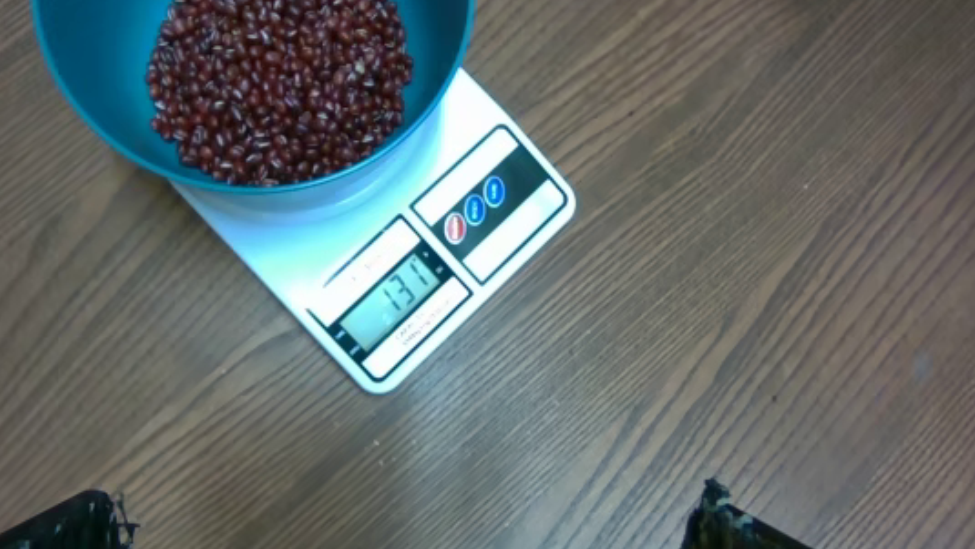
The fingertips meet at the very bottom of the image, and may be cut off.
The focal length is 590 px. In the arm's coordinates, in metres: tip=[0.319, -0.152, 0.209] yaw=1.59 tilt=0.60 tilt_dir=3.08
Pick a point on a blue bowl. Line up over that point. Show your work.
Blue bowl: at (99, 22)
Spot straight below the gripper: (384, 439)
Offset right in the image ≈ -0.126 m
Offset up in the image ≈ 0.176 m
Image right, in the arm's axes = (cos(yaw), sin(yaw)) = (cos(1.59), sin(1.59)) = (-0.019, 1.000)
Image up, in the arm's axes = (-sin(yaw), cos(yaw)) = (-1.000, -0.019)
Move = offset right × image right + offset up × image up = -0.126 × (-0.019, 1.000) + 0.176 × (-1.000, -0.019) = (-0.174, -0.129) m
Target = tip + move = (0.319, -0.152) + (-0.174, -0.129) = (0.145, -0.281) m
Length of the move = √((-0.174)² + (-0.129)²) = 0.217 m
Lined up already (within 0.02 m)? 0.217 ≥ 0.02, so no
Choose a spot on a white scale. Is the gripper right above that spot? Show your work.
White scale: at (381, 250)
Spot straight below the gripper: (384, 439)
Offset right in the image ≈ -0.004 m
Offset up in the image ≈ 0.095 m
Image right, in the arm's axes = (cos(yaw), sin(yaw)) = (cos(1.59), sin(1.59)) = (-0.019, 1.000)
Image up, in the arm's axes = (-sin(yaw), cos(yaw)) = (-1.000, -0.019)
Move = offset right × image right + offset up × image up = -0.004 × (-0.019, 1.000) + 0.095 × (-1.000, -0.019) = (-0.095, -0.006) m
Target = tip + move = (0.319, -0.152) + (-0.095, -0.006) = (0.224, -0.158) m
Length of the move = √((-0.095)² + (-0.006)²) = 0.095 m
Lined up (within 0.02 m)? 0.095 ≥ 0.02, so no
